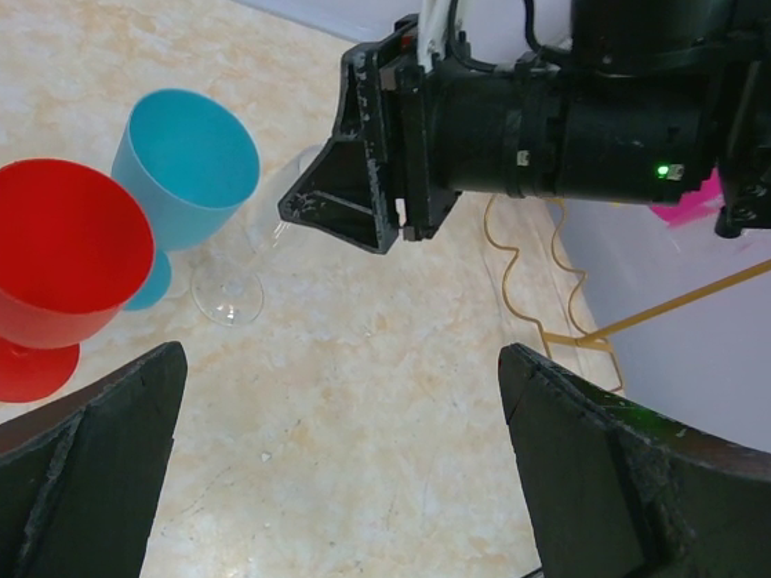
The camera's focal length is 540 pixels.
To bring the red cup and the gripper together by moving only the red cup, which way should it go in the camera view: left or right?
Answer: Right.
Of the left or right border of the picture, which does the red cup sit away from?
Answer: Right.
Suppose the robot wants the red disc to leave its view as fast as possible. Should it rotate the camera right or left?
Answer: Right.
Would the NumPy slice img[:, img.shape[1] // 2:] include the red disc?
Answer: No.
